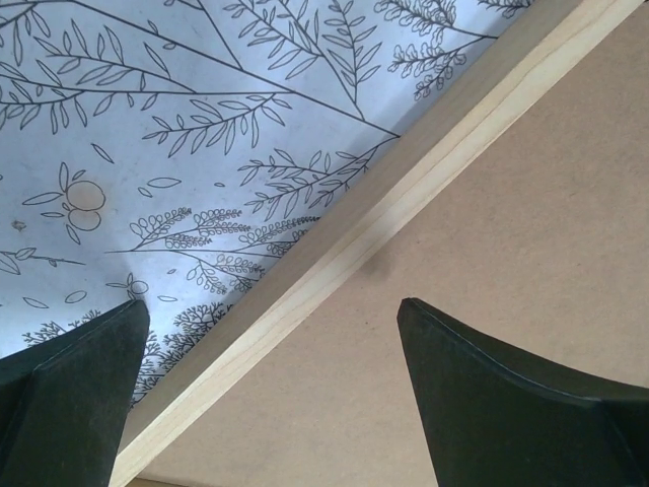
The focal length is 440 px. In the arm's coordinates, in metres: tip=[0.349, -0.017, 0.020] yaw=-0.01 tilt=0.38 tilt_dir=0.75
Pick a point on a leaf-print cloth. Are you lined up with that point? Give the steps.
Leaf-print cloth: pixel (110, 146)
Where the gripper would land: (272, 297)
Error right in the picture ≈ -0.043 m
Error up in the picture ≈ 0.056 m
Picture right, in the arm's axes = (cos(yaw), sin(yaw)) = (cos(-0.01), sin(-0.01)) = (1.000, -0.010)
Picture up, in the arm's axes = (-sin(yaw), cos(yaw)) = (0.010, 1.000)
Move = error right × picture right + error up × picture up = -0.043 × (1.000, -0.010) + 0.056 × (0.010, 1.000) = (-0.042, 0.056) m
Target = tip + move = (0.349, -0.017) + (-0.042, 0.056) = (0.307, 0.039) m
Length of the move = √((-0.042)² + 0.056²) = 0.070 m
Lined up (within 0.02 m)? 0.070 ≥ 0.02, so no
